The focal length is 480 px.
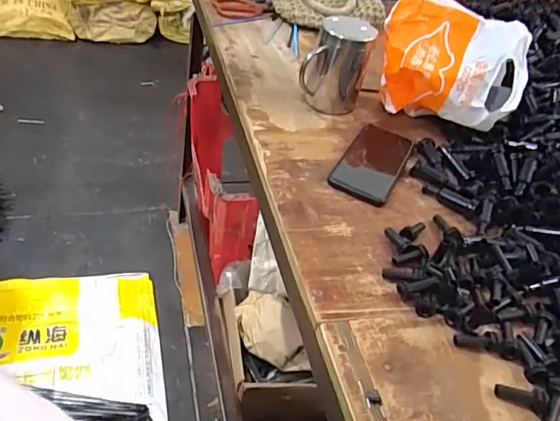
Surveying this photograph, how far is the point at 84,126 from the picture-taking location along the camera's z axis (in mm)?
1747

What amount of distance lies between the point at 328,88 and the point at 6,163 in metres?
1.26

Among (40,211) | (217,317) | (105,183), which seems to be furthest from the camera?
(105,183)

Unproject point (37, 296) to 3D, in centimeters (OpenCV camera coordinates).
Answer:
(-61.9, 21.9, 119.4)

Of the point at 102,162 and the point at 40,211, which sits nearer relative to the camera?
the point at 40,211

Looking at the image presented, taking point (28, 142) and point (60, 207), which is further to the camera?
point (28, 142)

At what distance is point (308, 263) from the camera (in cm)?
49.4

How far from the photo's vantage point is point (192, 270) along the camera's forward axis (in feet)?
4.42

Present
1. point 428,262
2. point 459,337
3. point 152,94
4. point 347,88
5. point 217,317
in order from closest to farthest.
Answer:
point 459,337 < point 428,262 < point 347,88 < point 217,317 < point 152,94

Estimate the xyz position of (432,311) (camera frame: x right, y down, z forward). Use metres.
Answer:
(0.144, 0.096, 0.477)

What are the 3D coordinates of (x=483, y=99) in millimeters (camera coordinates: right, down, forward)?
(265, -146, 655)

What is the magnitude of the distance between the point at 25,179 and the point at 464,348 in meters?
1.45

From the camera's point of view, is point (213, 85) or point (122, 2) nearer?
point (213, 85)

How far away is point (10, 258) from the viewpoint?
4.172ft

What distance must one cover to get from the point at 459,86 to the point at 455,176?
11.9cm

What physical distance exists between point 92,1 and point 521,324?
6.970ft

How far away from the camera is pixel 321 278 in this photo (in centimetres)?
48.7

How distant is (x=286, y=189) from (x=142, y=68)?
1.70 m

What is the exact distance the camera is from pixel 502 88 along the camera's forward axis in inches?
27.49

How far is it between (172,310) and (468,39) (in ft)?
3.16

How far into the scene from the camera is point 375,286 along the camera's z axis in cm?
49.6

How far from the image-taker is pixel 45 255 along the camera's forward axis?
1310 mm

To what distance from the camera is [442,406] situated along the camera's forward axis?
0.41m
